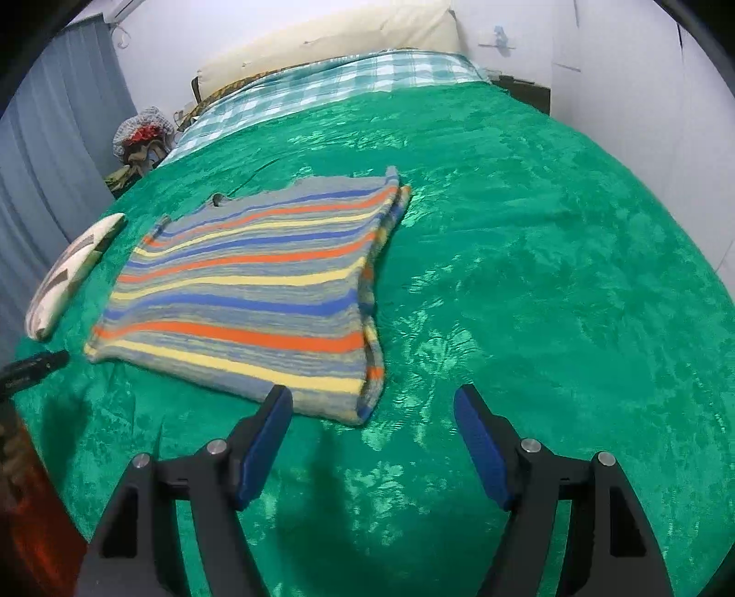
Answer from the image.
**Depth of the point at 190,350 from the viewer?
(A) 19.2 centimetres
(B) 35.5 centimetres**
(A) 19.2 centimetres

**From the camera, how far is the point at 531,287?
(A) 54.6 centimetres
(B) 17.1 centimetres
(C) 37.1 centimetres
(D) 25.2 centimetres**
(B) 17.1 centimetres

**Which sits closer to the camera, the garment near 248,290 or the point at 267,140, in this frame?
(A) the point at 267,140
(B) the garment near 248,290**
(B) the garment near 248,290

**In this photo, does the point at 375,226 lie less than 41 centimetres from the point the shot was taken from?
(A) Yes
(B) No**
(A) Yes

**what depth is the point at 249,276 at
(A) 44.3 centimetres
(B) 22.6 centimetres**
(B) 22.6 centimetres

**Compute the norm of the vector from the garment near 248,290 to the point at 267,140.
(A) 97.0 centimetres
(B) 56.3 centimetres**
(B) 56.3 centimetres

